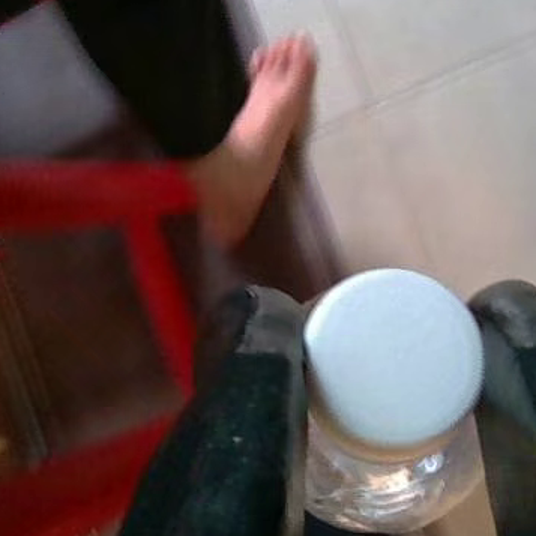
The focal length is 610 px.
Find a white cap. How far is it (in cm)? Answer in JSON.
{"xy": [394, 364], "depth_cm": 8.6}
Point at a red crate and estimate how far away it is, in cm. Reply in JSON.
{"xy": [24, 317], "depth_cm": 81.4}
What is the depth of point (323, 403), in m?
0.085
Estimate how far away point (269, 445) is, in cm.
6.1
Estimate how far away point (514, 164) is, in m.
0.632
